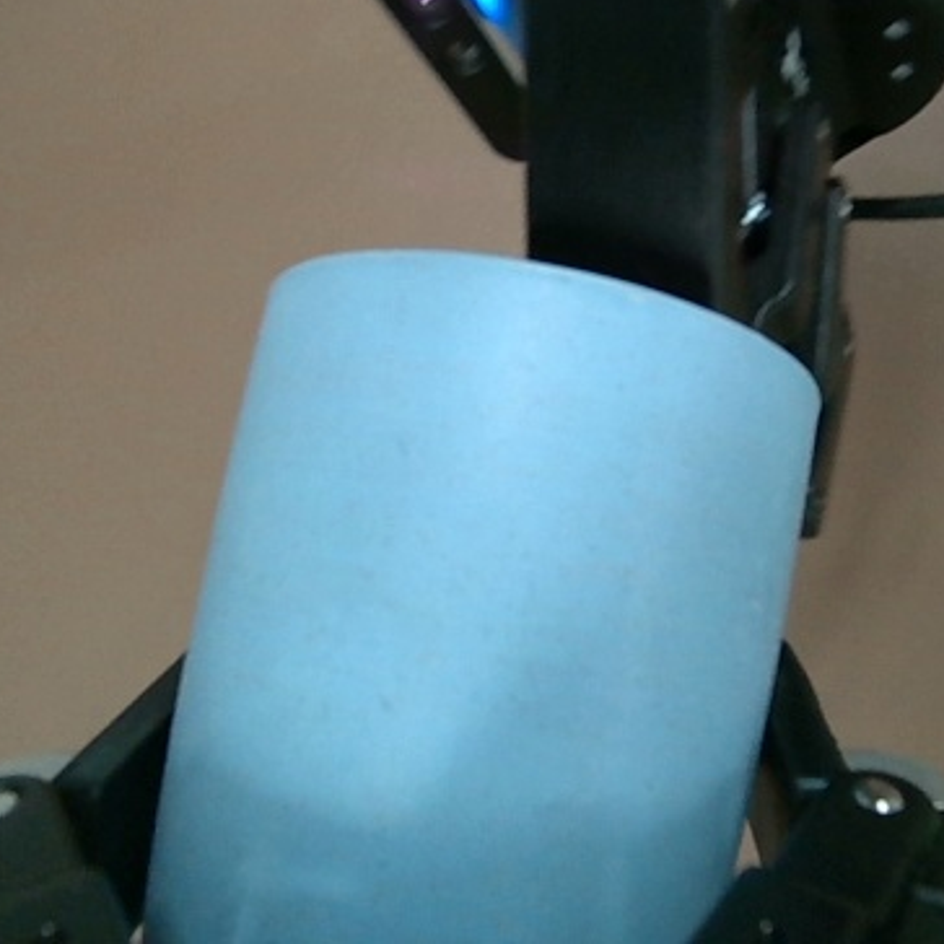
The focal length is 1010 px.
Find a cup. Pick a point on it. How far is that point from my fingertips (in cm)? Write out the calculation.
Where the fingertips would meet: at (484, 712), depth ≈ 16.4 cm
Cup: at (488, 608), depth ≈ 9.5 cm
Ahead = object depth - fingertip depth = 9.5 - 16.4 = -6.9 cm
Right of the fingertips ≈ 0.5 cm
Down from the fingertips ≈ -3.6 cm
Straight-line distance = √(ahead² + right² + down²) = √((-6.9)² + 0.5² + (-3.6)²) = 7.8 cm
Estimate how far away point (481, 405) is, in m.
0.098
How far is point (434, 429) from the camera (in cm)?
9.8
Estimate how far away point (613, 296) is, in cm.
9.9
